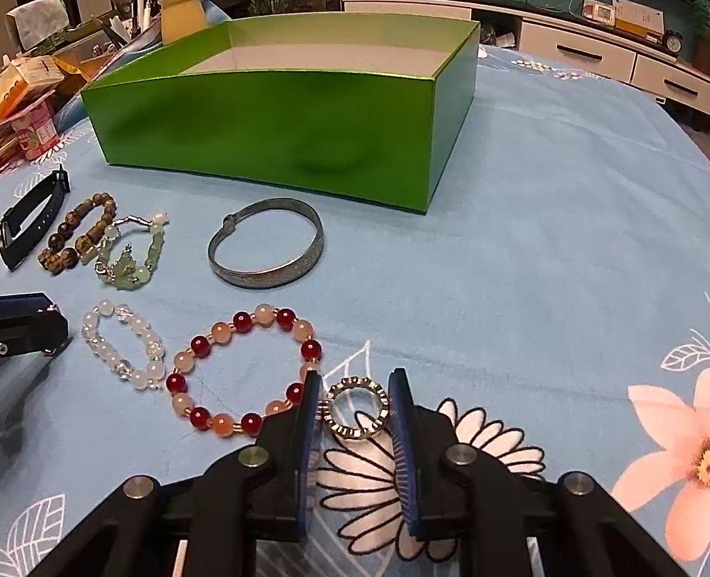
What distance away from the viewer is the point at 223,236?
7.69 inches

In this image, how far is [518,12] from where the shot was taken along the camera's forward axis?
1.301m

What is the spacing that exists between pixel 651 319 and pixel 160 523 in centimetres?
20.3

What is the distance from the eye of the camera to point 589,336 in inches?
5.68

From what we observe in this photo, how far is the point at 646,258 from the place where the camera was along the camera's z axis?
17.3 centimetres

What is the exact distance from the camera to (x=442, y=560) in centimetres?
9.5

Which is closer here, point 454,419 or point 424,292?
point 454,419

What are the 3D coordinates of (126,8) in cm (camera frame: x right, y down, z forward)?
(-38.9, -47.1, 44.1)

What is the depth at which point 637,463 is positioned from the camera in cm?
10.5

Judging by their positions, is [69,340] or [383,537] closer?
[383,537]

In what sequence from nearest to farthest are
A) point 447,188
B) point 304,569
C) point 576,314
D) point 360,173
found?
point 304,569
point 576,314
point 360,173
point 447,188

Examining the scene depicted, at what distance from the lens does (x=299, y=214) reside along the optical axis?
8.11 inches

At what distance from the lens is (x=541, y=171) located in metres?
0.229

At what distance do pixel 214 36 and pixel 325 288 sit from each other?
13.54 inches

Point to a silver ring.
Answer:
(357, 409)

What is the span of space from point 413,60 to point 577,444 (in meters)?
0.335

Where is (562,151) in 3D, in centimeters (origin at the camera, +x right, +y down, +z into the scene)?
(15.6, -10.3, 24.9)

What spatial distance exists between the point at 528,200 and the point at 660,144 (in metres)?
0.226
